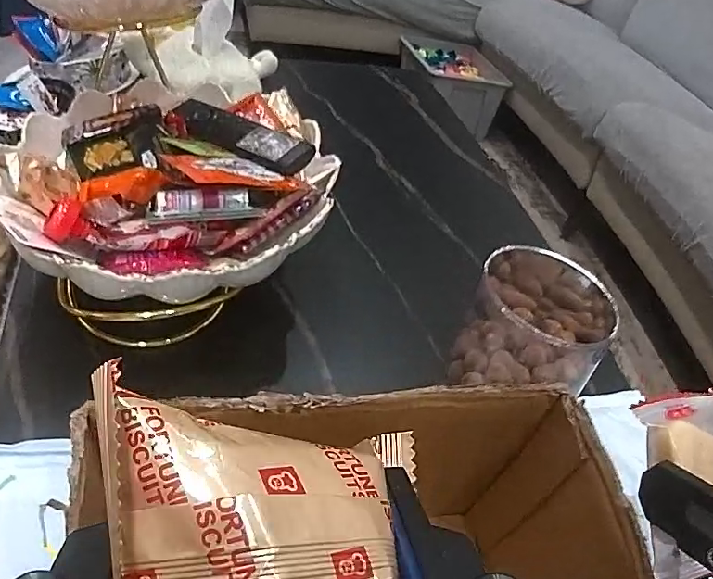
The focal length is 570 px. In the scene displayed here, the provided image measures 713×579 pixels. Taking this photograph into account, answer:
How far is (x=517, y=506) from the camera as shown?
1.000 feet

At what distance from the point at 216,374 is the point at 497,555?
0.793ft

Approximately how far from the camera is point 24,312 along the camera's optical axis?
16.57 inches

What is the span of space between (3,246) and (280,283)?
0.850 feet

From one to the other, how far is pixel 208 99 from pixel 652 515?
50.5 centimetres

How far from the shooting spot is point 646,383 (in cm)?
108.5

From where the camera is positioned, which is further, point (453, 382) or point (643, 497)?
point (453, 382)

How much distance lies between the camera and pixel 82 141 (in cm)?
44.0

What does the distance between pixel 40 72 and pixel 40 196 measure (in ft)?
1.338

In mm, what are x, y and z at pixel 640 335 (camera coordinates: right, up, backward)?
(655, -92, -1192)

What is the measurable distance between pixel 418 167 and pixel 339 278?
9.85 inches

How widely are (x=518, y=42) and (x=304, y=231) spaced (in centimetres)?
135.7

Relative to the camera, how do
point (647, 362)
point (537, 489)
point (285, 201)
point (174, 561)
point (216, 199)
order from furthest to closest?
point (647, 362), point (285, 201), point (216, 199), point (537, 489), point (174, 561)

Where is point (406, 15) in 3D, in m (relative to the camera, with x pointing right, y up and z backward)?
(0.181, 0.858, -1.643)

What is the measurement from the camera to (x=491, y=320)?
0.336 metres

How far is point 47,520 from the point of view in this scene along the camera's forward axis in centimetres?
29.9

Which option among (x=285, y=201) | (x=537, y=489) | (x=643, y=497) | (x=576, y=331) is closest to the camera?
(x=643, y=497)

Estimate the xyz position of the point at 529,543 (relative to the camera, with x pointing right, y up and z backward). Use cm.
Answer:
(10.3, -14.0, -29.1)

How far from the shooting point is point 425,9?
1.638 m

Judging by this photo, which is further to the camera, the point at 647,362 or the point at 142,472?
the point at 647,362

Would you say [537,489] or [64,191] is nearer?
[537,489]

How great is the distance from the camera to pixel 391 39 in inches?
67.02

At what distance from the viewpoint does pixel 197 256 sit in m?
0.392
